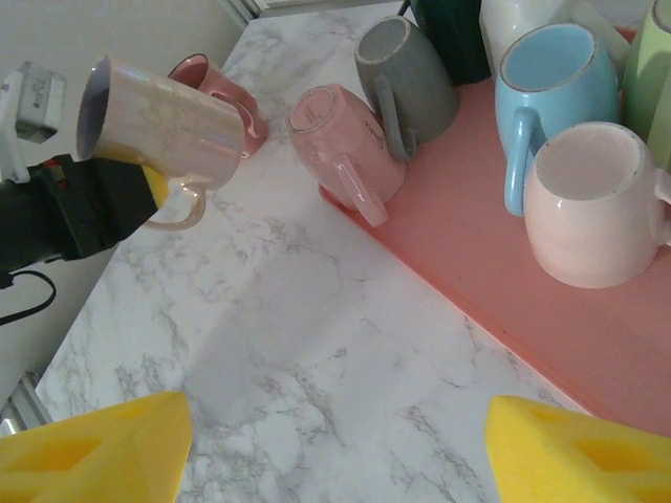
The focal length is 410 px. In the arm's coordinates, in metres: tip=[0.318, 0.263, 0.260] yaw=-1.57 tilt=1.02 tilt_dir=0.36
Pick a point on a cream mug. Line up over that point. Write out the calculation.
Cream mug: pixel (598, 193)
Spot straight below the gripper: (515, 455)
Gap right in the image ~ 0.081 m
Gap up in the image ~ 0.121 m
Image right, in the arm's axes = (cos(yaw), sin(yaw)) = (cos(-1.57), sin(-1.57)) = (0.001, -1.000)
Image up, in the arm's axes = (-sin(yaw), cos(yaw)) = (1.000, 0.001)
Move = gap right * image right + gap up * image up = 0.081 * (0.001, -1.000) + 0.121 * (1.000, 0.001) = (0.121, -0.081) m
Target = tip + move = (0.318, 0.263) + (0.121, -0.081) = (0.439, 0.182) m
Length of the move = sqrt(0.121**2 + (-0.081)**2) = 0.146 m
Lined up before moving (within 0.02 m)? 0.146 >= 0.02, so no
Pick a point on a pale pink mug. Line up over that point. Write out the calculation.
Pale pink mug: pixel (337, 135)
Spot straight below the gripper: (515, 455)
Gap right in the image ~ -0.079 m
Gap up in the image ~ 0.236 m
Image right, in the arm's axes = (cos(yaw), sin(yaw)) = (cos(-1.57), sin(-1.57)) = (0.001, -1.000)
Image up, in the arm's axes = (-sin(yaw), cos(yaw)) = (1.000, 0.001)
Move = gap right * image right + gap up * image up = -0.079 * (0.001, -1.000) + 0.236 * (1.000, 0.001) = (0.236, 0.079) m
Target = tip + move = (0.318, 0.263) + (0.236, 0.079) = (0.554, 0.342) m
Length of the move = sqrt(0.236**2 + 0.079**2) = 0.249 m
Lined up before moving (within 0.02 m)? 0.249 >= 0.02, so no
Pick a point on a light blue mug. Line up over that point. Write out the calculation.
Light blue mug: pixel (556, 81)
Spot straight below the gripper: (515, 455)
Gap right in the image ~ 0.080 m
Gap up in the image ~ 0.203 m
Image right, in the arm's axes = (cos(yaw), sin(yaw)) = (cos(-1.57), sin(-1.57)) = (0.001, -1.000)
Image up, in the arm's axes = (-sin(yaw), cos(yaw)) = (1.000, 0.001)
Move = gap right * image right + gap up * image up = 0.080 * (0.001, -1.000) + 0.203 * (1.000, 0.001) = (0.203, -0.080) m
Target = tip + move = (0.318, 0.263) + (0.203, -0.080) = (0.521, 0.183) m
Length of the move = sqrt(0.203**2 + (-0.080)**2) = 0.218 m
Lined up before moving (within 0.02 m)? 0.218 >= 0.02, so no
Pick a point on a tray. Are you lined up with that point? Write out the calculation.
Tray: pixel (600, 343)
Spot straight below the gripper: (515, 455)
Gap right in the image ~ 0.068 m
Gap up in the image ~ 0.067 m
Image right, in the arm's axes = (cos(yaw), sin(yaw)) = (cos(-1.57), sin(-1.57)) = (0.001, -1.000)
Image up, in the arm's axes = (-sin(yaw), cos(yaw)) = (1.000, 0.001)
Move = gap right * image right + gap up * image up = 0.068 * (0.001, -1.000) + 0.067 * (1.000, 0.001) = (0.067, -0.068) m
Target = tip + move = (0.318, 0.263) + (0.067, -0.068) = (0.385, 0.195) m
Length of the move = sqrt(0.067**2 + (-0.068)**2) = 0.095 m
Lined up (within 0.02 m)? 0.095 >= 0.02, so no
